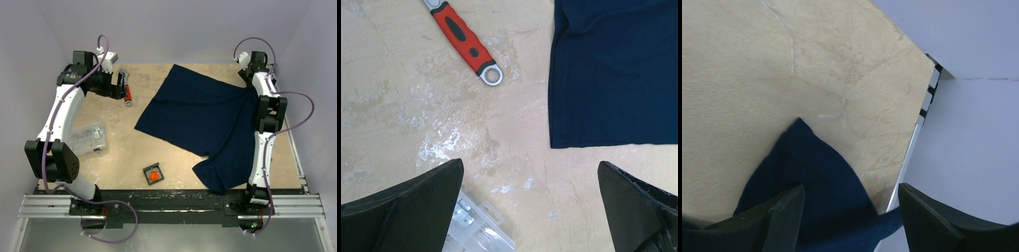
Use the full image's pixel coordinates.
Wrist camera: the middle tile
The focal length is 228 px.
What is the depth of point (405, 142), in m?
0.331
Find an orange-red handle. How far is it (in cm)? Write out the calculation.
Pixel: (465, 43)
Edge pixels: (452, 45), (471, 30)
Apparent size = sqrt((471 - 452)^2 + (45 - 30)^2) = 24 px
Actual size: about 3.4 cm
Depth = focal length * actual size / apparent size = 228 * 3.4 / 24 = 32.3 cm
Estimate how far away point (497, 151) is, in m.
0.356
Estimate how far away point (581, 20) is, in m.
0.359
